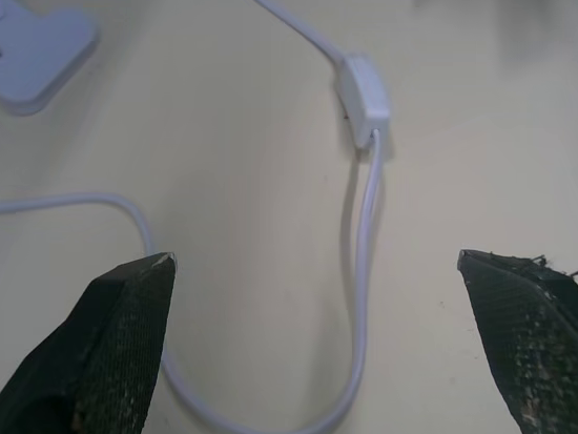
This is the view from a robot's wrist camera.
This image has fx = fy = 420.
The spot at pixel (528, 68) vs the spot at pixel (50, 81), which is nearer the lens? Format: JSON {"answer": "spot at pixel (50, 81)"}
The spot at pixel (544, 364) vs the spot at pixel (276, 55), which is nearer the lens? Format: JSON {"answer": "spot at pixel (544, 364)"}
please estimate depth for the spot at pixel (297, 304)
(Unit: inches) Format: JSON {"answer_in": 7.6}
